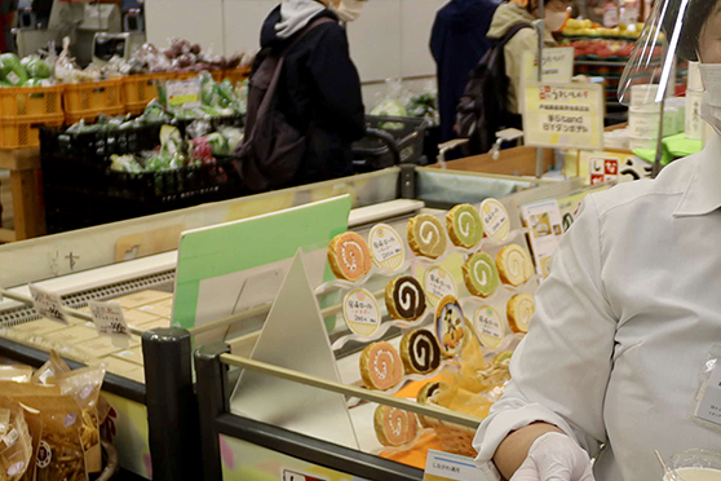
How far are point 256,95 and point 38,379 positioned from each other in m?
2.63

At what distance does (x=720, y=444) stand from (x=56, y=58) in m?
6.19

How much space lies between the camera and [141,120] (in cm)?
621

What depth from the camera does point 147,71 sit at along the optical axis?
23.4 ft

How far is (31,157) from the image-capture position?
21.1 feet

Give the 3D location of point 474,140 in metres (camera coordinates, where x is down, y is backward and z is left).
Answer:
(-0.55, -6.08, -0.63)

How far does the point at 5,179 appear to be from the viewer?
8.34m

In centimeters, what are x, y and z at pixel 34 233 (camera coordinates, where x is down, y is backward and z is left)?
(-4, -667, 193)

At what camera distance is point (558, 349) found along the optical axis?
1.42 m

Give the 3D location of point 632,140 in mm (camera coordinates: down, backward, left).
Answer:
(-339, -3750, -921)

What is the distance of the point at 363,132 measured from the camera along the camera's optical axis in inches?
196

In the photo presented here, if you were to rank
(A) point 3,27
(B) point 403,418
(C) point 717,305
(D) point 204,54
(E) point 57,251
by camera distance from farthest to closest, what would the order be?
(A) point 3,27 > (D) point 204,54 > (E) point 57,251 > (B) point 403,418 > (C) point 717,305

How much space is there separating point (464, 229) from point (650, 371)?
5.37 ft

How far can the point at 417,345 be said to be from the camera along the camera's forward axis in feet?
8.51

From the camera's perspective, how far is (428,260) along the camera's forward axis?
2.90 meters

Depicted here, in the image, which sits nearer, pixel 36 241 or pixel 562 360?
pixel 562 360

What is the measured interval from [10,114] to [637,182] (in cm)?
552

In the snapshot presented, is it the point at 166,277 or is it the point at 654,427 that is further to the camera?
the point at 166,277

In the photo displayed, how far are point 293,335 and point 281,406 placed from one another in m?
0.16

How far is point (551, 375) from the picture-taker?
4.70 feet

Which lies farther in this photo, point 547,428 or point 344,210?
point 344,210

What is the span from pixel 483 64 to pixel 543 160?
1.66 meters

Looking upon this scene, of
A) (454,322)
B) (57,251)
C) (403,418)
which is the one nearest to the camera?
(403,418)
